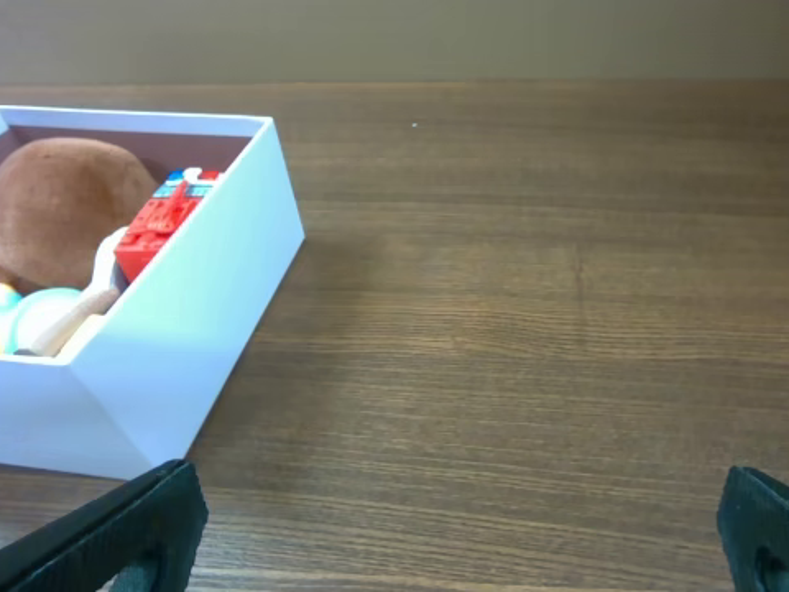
Teleop check — nudging the hand 0.16m forward, would it still be short of the red toy fire truck at <175, 199>? (Y/N)
Answer: Y
Teleop check — nudging the hand 0.088m forward, would it still be short of the brown plush at <73, 186>? (Y/N)
Answer: Y
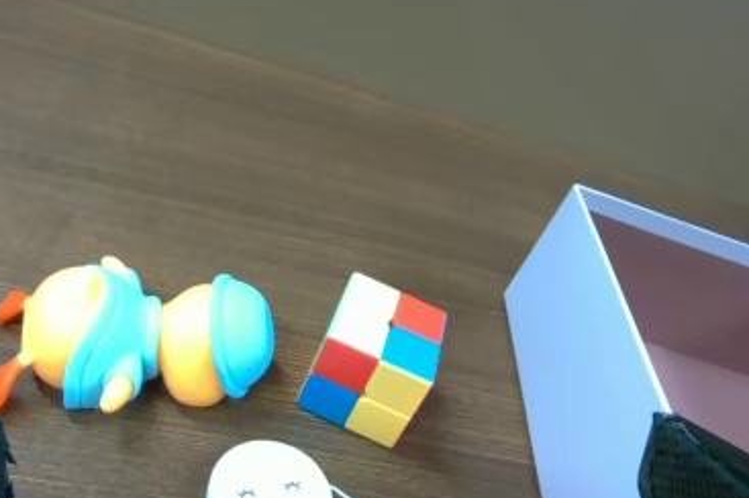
Teleop check — nudging the hand 0.3m forward, would it still be short of the toy at <107, 339>? (Y/N)
Answer: N
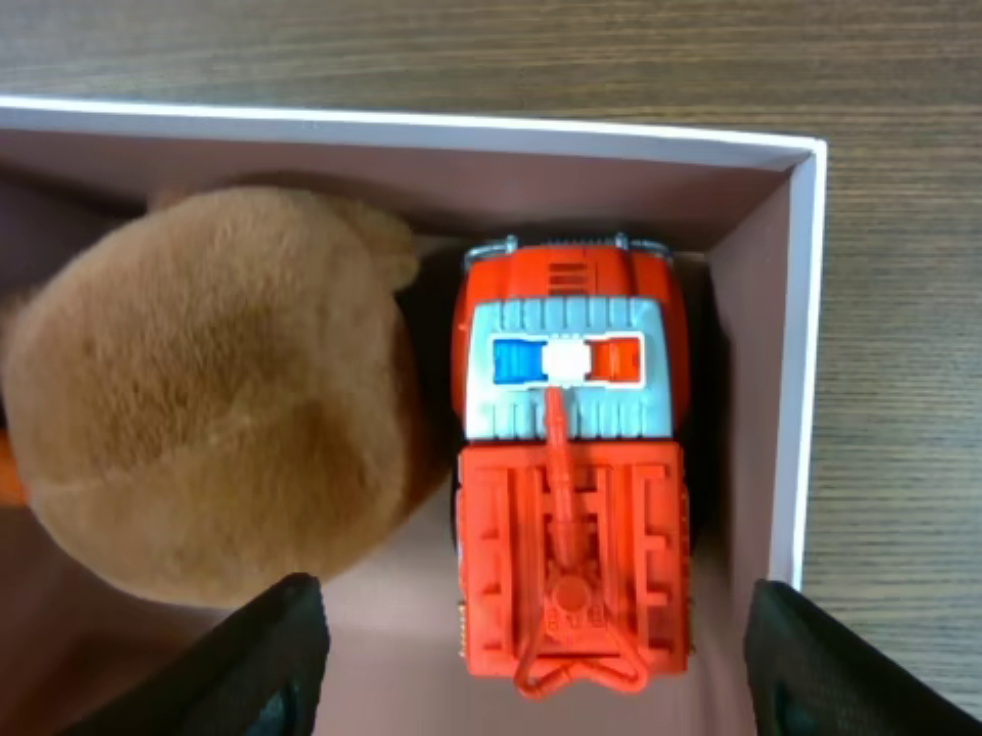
Teleop check — nudging the hand 0.09m forward, would it still be short of the red toy fire truck at <569, 317>? (Y/N)
Answer: N
